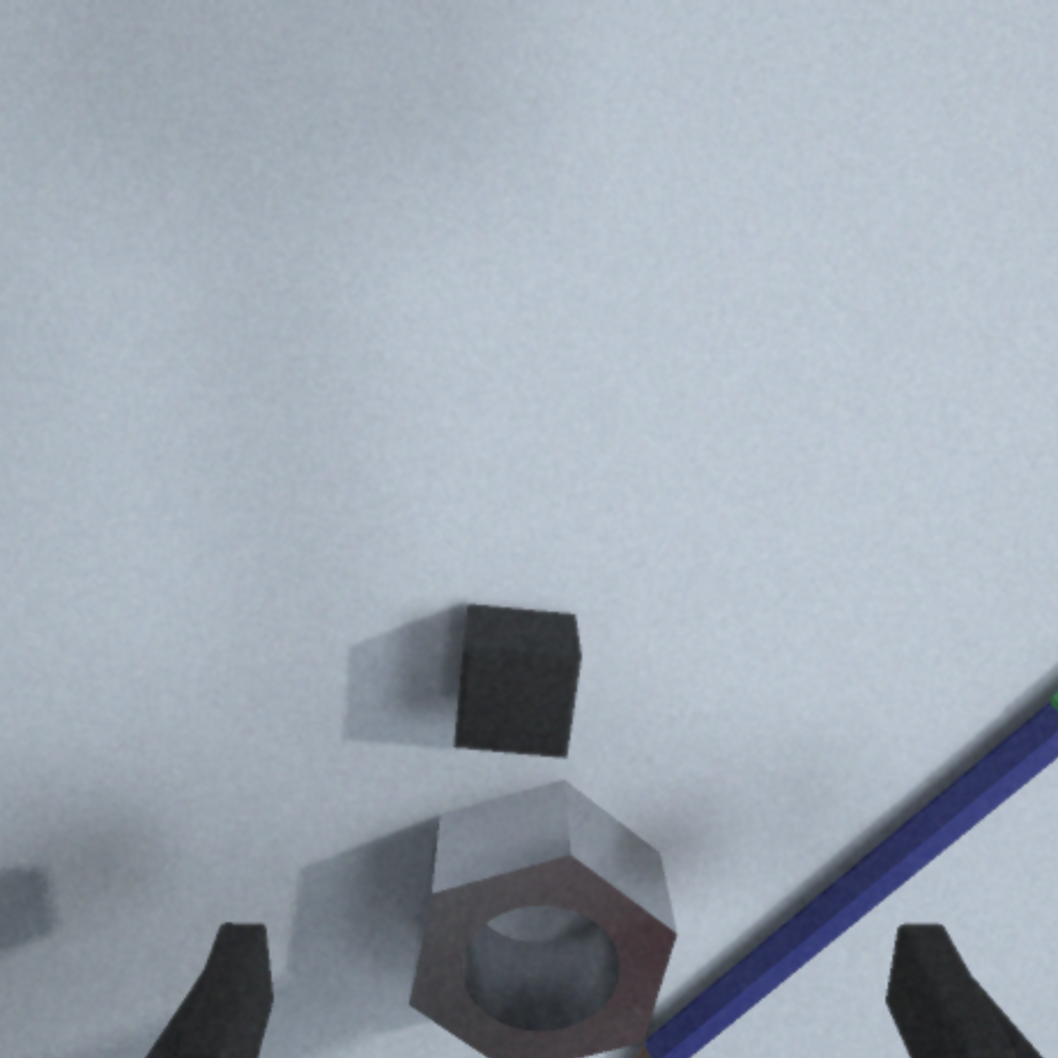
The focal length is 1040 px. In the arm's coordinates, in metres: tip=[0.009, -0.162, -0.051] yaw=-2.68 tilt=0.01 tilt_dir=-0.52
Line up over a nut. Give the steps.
Nut: at (548, 978)
Spot straight below the gripper: (572, 877)
Error right in the image ~ -0.003 m
Error up in the image ~ -0.030 m
Image right, in the arm's axes = (cos(yaw), sin(yaw)) = (cos(-2.68), sin(-2.68)) = (-0.895, -0.445)
Image up, in the arm's axes = (-sin(yaw), cos(yaw)) = (0.445, -0.895)
Move = error right * image right + error up * image up = -0.003 * (-0.895, -0.445) + (-0.030) * (0.445, -0.895) = (-0.011, 0.028) m
New position = tip + move = (0.009, -0.162) + (-0.011, 0.028) = (-0.002, -0.134) m
Distance to move = sqrt((-0.011)**2 + 0.028**2) = 0.030 m
Lined up already (within 0.02 m)? 0.030 >= 0.02, so no
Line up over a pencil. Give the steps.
Pencil: at (888, 865)
Spot straight below the gripper: (572, 877)
Error right in the image ~ 0.054 m
Error up in the image ~ -0.009 m
Image right, in the arm's axes = (cos(yaw), sin(yaw)) = (cos(-2.68), sin(-2.68)) = (-0.895, -0.445)
Image up, in the arm's axes = (-sin(yaw), cos(yaw)) = (0.445, -0.895)
Move = error right * image right + error up * image up = 0.054 * (-0.895, -0.445) + (-0.009) * (0.445, -0.895) = (-0.052, -0.016) m
New position = tip + move = (0.009, -0.162) + (-0.052, -0.016) = (-0.043, -0.178) m
Distance to move = sqrt((-0.052)**2 + (-0.016)**2) = 0.054 m
Lined up already (within 0.02 m)? 0.054 >= 0.02, so no
